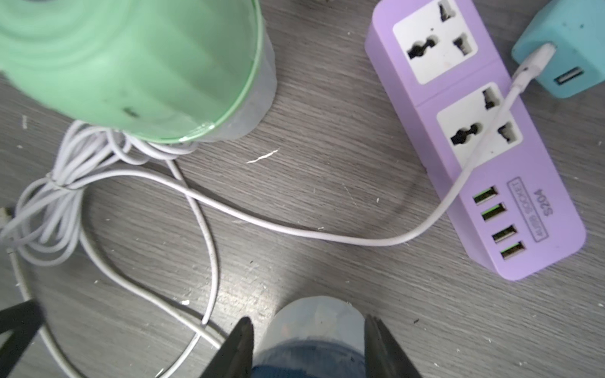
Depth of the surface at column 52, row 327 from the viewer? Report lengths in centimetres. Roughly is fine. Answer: 22 centimetres or so.
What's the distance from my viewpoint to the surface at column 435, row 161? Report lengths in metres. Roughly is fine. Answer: I'd say 0.14 metres.
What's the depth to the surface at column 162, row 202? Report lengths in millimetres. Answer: Roughly 196 millimetres.
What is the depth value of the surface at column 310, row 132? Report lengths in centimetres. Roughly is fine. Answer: Somewhere near 18 centimetres.
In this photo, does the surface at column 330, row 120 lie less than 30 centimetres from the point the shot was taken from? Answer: Yep
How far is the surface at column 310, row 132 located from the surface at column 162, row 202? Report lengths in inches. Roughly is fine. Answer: ~5 inches
